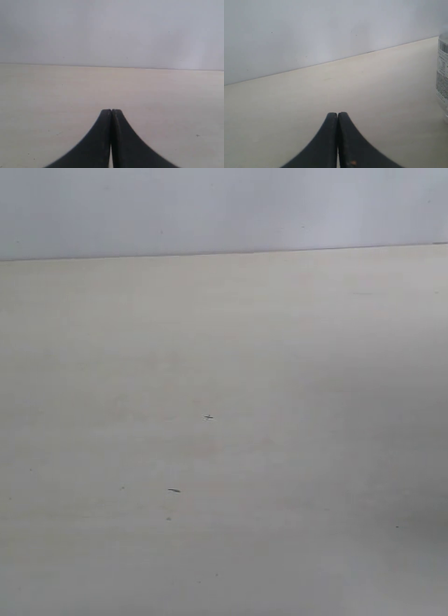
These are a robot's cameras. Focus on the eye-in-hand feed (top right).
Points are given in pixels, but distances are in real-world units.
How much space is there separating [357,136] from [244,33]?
665mm

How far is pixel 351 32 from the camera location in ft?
2.13

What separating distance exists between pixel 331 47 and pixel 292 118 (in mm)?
335

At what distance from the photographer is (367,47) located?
684 mm

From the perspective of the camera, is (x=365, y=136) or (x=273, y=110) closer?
(x=365, y=136)

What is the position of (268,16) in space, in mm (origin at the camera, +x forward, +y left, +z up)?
(603, 233, 213)

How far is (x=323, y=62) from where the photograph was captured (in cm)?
70.5

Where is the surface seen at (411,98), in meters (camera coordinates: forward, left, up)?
(0.414, -0.181, -0.049)

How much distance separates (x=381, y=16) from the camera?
24.77 inches

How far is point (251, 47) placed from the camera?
65.4 centimetres

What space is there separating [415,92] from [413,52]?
239 millimetres

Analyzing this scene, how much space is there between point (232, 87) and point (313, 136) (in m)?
0.48

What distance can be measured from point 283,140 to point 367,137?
7.32 inches

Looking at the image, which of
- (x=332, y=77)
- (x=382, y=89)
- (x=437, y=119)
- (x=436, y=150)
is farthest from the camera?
(x=332, y=77)

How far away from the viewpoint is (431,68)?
1.642 feet

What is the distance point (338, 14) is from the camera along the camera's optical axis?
2.015 ft

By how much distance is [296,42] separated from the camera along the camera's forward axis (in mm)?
656

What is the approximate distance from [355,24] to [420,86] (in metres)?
0.33

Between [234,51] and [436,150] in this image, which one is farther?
[234,51]

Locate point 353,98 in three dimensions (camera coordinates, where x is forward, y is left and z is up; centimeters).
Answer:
(45.8, -4.9, -5.7)

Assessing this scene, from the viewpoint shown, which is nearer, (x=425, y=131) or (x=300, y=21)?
(x=425, y=131)

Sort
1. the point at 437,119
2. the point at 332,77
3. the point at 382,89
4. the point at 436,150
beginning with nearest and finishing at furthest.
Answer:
the point at 436,150 → the point at 437,119 → the point at 382,89 → the point at 332,77

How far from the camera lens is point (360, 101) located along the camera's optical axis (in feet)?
1.45
